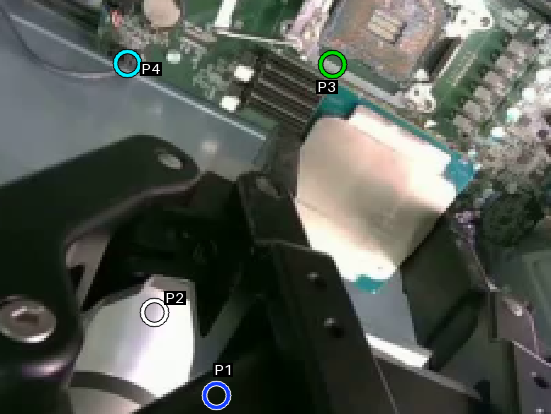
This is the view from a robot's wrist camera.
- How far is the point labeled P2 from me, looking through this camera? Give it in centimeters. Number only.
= 42.2
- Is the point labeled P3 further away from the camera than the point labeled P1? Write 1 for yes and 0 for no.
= 1
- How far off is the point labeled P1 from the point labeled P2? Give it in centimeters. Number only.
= 36.6
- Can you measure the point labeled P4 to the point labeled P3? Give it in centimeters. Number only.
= 11.9
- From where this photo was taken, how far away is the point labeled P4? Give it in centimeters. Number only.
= 32.5
